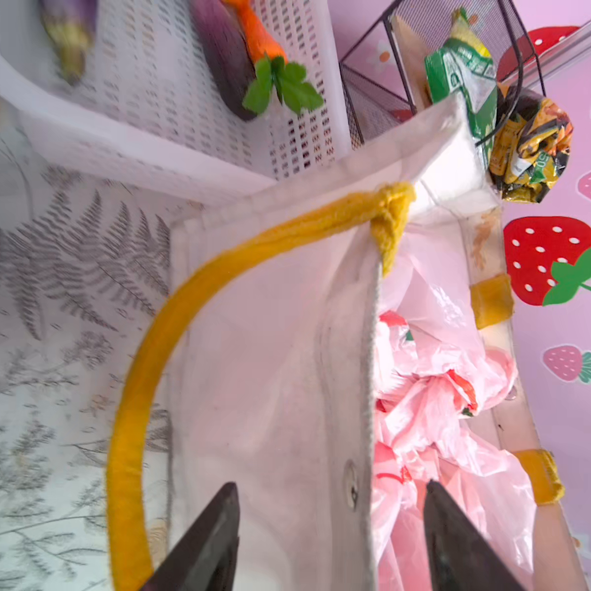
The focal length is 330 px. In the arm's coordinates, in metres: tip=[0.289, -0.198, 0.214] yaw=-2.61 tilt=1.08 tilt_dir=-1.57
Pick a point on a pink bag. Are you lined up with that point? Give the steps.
Pink bag: at (432, 389)
Going straight down, the gripper lands at: (126, 478)
Error right in the picture ≈ 0.120 m
Error up in the picture ≈ 0.048 m
Picture right, in the arm's axes = (cos(yaw), sin(yaw)) = (cos(-2.61), sin(-2.61)) = (-0.862, -0.507)
Picture up, in the arm's axes = (-sin(yaw), cos(yaw)) = (0.507, -0.862)
Move = error right × picture right + error up × picture up = 0.120 × (-0.862, -0.507) + 0.048 × (0.507, -0.862) = (-0.079, -0.102) m
Target = tip + move = (0.289, -0.198) + (-0.079, -0.102) = (0.210, -0.300) m
Distance to move = √((-0.079)² + (-0.102)²) = 0.129 m
Lined up (within 0.02 m)? 0.129 ≥ 0.02, so no
